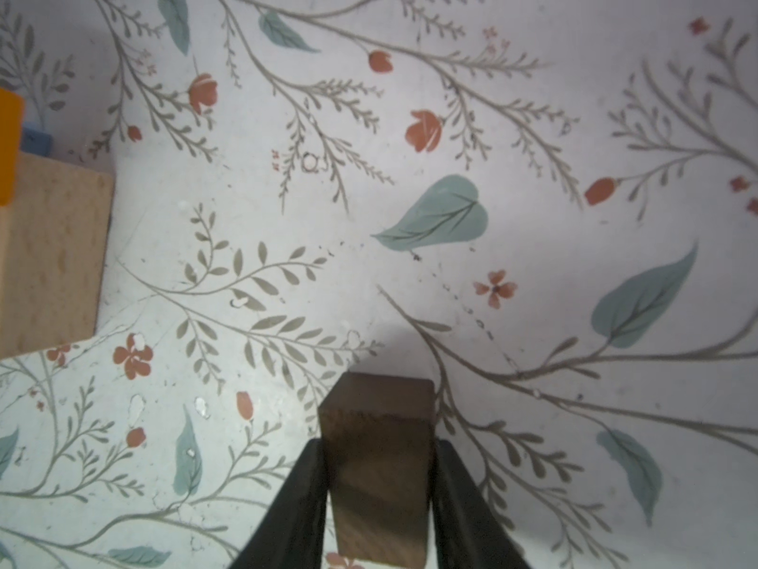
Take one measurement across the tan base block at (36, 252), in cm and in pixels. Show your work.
Physical size: about 5.8 cm
Edge pixels: (23, 353), (49, 158)
Size in the image = sqrt((49 - 23)^2 + (353 - 158)^2) = 197 px
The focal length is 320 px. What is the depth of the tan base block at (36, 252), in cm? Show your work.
Distance from the camera = focal length * physical size / size in the image = 320 * 5.8 / 197 = 9.4 cm
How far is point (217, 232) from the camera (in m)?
0.111
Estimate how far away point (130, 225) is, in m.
0.117
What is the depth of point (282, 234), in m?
0.107
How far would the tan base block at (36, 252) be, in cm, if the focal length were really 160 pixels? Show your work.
Distance from the camera = focal length * physical size / size in the image = 160 * 5.8 / 197 = 4.7 cm
